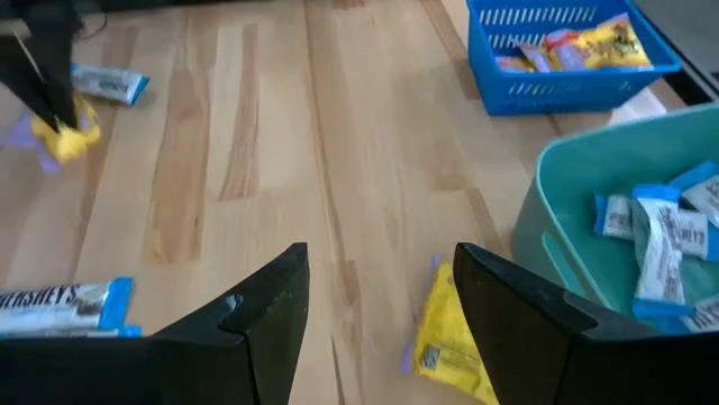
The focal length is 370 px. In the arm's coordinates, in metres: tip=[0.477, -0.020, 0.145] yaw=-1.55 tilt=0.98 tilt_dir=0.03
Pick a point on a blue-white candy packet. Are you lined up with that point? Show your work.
Blue-white candy packet: pixel (657, 303)
Spot straight below the gripper: (380, 366)
Error right in the image ≈ 0.179 m
Error up in the image ≈ 0.033 m
Image right, in the arm's axes = (cos(yaw), sin(yaw)) = (cos(-1.55), sin(-1.55)) = (0.021, -1.000)
Image up, in the arm's axes = (-sin(yaw), cos(yaw)) = (1.000, 0.021)
Move = error right * image right + error up * image up = 0.179 * (0.021, -1.000) + 0.033 * (1.000, 0.021) = (0.037, -0.178) m
Target = tip + move = (0.477, -0.020) + (0.037, -0.178) = (0.514, -0.198) m
Distance to move = sqrt(0.037^2 + (-0.178)^2) = 0.182 m
Lined up (within 0.02 m)? 0.182 >= 0.02, so no
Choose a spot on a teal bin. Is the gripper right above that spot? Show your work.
Teal bin: pixel (625, 155)
Spot straight below the gripper: (380, 366)
Error right in the image ≈ 0.172 m
Error up in the image ≈ 0.121 m
Image right, in the arm's axes = (cos(yaw), sin(yaw)) = (cos(-1.55), sin(-1.55)) = (0.021, -1.000)
Image up, in the arm's axes = (-sin(yaw), cos(yaw)) = (1.000, 0.021)
Move = error right * image right + error up * image up = 0.172 * (0.021, -1.000) + 0.121 * (1.000, 0.021) = (0.125, -0.169) m
Target = tip + move = (0.477, -0.020) + (0.125, -0.169) = (0.602, -0.189) m
Distance to move = sqrt(0.125^2 + (-0.169)^2) = 0.210 m
Lined up (within 0.02 m)? 0.210 >= 0.02, so no
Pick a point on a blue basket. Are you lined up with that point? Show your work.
Blue basket: pixel (506, 20)
Spot straight below the gripper: (380, 366)
Error right in the image ≈ 0.134 m
Error up in the image ≈ 0.303 m
Image right, in the arm's axes = (cos(yaw), sin(yaw)) = (cos(-1.55), sin(-1.55)) = (0.021, -1.000)
Image up, in the arm's axes = (-sin(yaw), cos(yaw)) = (1.000, 0.021)
Move = error right * image right + error up * image up = 0.134 * (0.021, -1.000) + 0.303 * (1.000, 0.021) = (0.306, -0.128) m
Target = tip + move = (0.477, -0.020) + (0.306, -0.128) = (0.783, -0.148) m
Distance to move = sqrt(0.306^2 + (-0.128)^2) = 0.332 m
Lined up (within 0.02 m)? 0.332 >= 0.02, so no
